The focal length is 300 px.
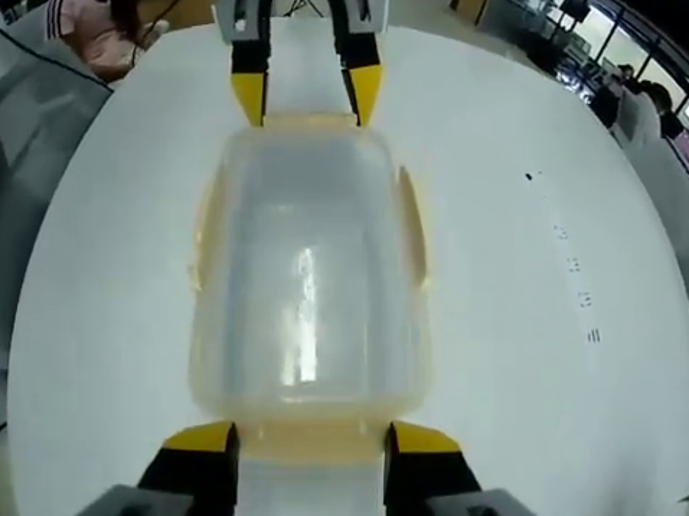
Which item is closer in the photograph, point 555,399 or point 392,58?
point 555,399

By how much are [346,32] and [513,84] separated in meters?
0.579

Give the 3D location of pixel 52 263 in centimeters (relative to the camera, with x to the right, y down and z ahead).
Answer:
(-27.9, -0.1, 19.1)

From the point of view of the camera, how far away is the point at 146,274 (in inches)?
8.09

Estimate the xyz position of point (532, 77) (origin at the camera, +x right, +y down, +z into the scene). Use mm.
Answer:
(520, -488, 592)

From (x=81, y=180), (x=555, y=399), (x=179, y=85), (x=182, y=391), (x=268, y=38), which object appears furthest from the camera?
(x=179, y=85)

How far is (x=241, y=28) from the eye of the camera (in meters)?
0.134

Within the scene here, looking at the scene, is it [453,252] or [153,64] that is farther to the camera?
[153,64]

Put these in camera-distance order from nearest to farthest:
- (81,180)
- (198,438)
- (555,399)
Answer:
(198,438) → (555,399) → (81,180)

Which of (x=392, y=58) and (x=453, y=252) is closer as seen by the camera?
(x=453, y=252)

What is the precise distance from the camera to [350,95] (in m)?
0.176

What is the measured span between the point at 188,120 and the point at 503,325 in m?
0.393

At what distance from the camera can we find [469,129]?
361 millimetres

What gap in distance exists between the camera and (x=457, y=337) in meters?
0.222

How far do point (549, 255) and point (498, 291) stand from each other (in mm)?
103

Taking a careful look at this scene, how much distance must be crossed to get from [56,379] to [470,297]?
358 mm

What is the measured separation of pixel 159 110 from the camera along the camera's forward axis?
11.94 inches

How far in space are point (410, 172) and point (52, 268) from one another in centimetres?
37.2

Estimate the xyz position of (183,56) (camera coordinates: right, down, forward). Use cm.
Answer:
(-26.1, -35.6, 38.3)

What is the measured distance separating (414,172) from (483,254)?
0.351 feet

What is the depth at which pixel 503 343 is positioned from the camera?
8.89 inches

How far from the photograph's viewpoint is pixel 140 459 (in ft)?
0.462

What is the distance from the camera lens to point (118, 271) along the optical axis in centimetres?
20.2
